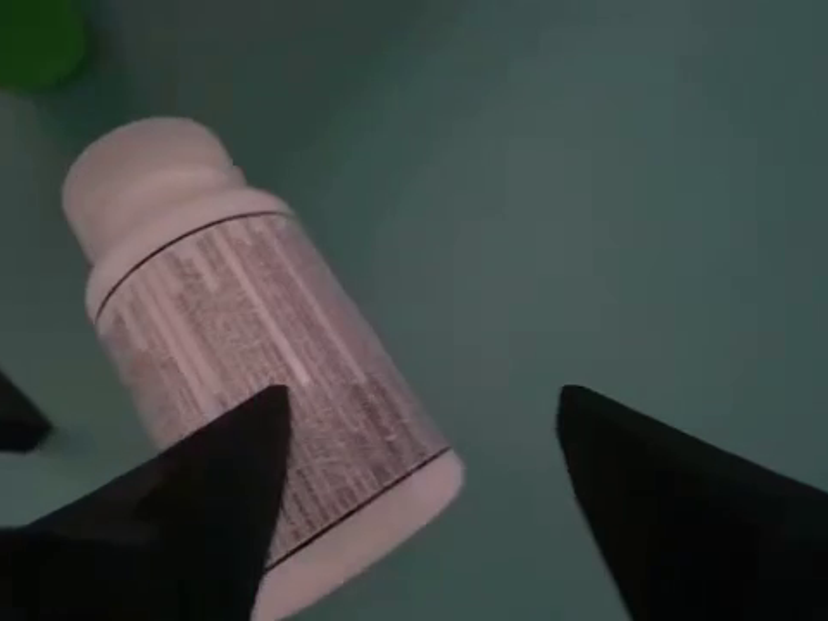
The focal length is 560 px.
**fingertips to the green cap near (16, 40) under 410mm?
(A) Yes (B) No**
A

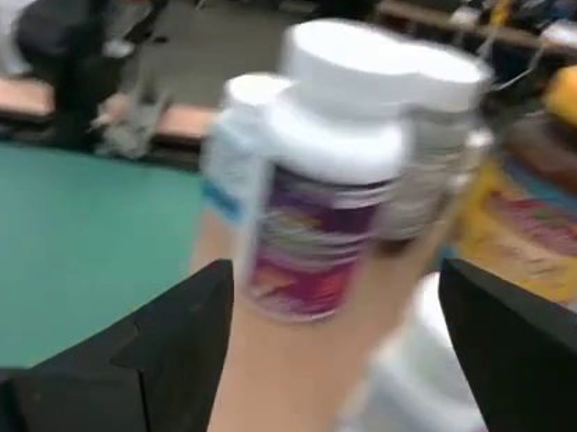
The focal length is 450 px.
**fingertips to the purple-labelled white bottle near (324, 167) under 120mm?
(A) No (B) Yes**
B

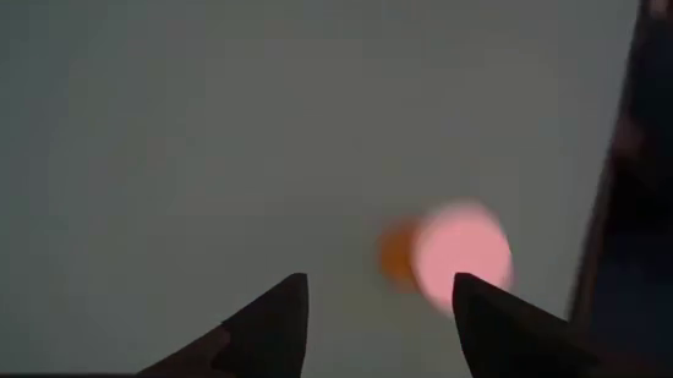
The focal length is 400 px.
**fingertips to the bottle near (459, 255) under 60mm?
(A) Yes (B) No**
B

